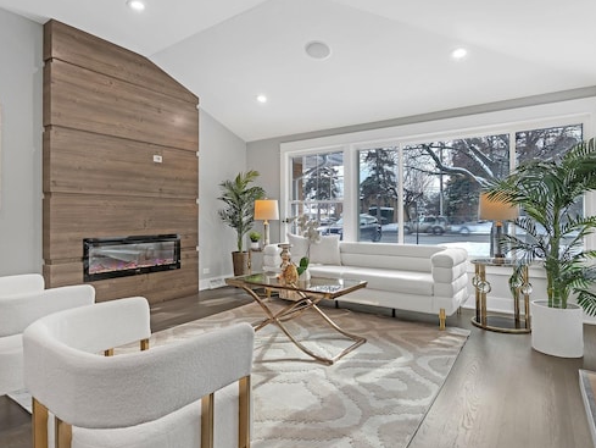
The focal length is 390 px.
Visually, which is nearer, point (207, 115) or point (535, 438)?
point (535, 438)

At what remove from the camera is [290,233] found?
591 centimetres

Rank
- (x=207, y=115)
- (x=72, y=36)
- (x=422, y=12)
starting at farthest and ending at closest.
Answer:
(x=207, y=115)
(x=72, y=36)
(x=422, y=12)

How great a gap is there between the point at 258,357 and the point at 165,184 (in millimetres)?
2968

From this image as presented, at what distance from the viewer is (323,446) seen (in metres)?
1.92

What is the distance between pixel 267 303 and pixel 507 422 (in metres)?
2.99

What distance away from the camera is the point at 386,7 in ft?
11.2

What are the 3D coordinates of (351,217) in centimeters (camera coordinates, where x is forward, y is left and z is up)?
(574, -77, 9)

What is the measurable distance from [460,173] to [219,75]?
3.30 m

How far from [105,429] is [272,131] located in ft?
18.2

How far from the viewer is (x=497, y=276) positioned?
460 centimetres

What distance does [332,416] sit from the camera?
86.7 inches

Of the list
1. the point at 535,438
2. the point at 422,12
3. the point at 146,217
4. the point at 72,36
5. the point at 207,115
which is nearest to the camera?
the point at 535,438

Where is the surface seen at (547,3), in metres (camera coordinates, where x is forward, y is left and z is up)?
(2.89, -1.78, 1.58)

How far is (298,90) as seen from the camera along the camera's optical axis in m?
5.05

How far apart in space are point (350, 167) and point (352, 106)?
91 centimetres

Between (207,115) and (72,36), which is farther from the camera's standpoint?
(207,115)

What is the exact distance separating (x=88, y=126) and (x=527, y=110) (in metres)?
4.86

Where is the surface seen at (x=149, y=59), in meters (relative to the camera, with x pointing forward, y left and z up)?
(4.79, 1.89, 2.09)

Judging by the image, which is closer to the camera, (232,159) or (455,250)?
(455,250)

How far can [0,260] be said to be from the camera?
3.62 meters

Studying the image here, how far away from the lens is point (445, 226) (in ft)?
16.7

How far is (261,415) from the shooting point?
86.2 inches
